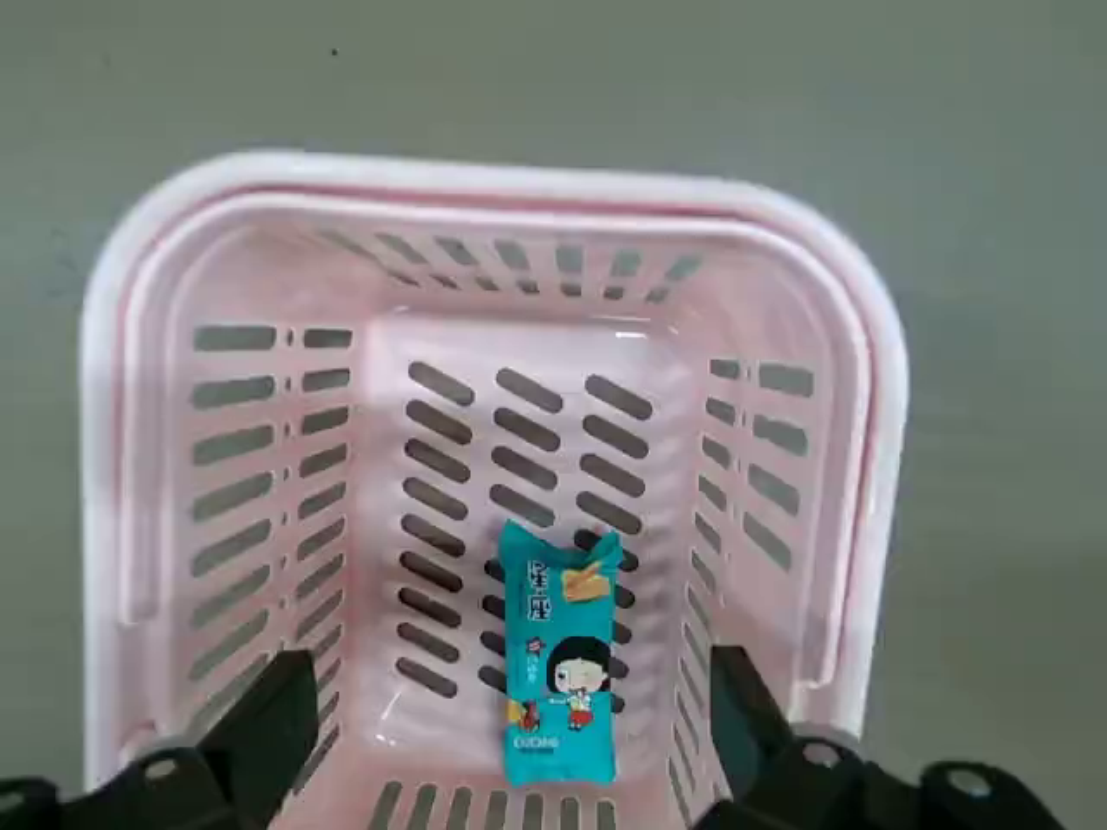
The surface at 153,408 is 143 mm above the work surface.
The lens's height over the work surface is 311 mm.
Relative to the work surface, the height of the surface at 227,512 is 111 mm.
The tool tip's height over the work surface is 164 mm.
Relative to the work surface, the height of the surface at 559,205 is 153 mm.
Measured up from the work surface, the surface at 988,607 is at 0 mm.
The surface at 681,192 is 153 mm above the work surface.
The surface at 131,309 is 151 mm above the work surface.
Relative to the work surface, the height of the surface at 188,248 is 147 mm.
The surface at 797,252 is 153 mm above the work surface.
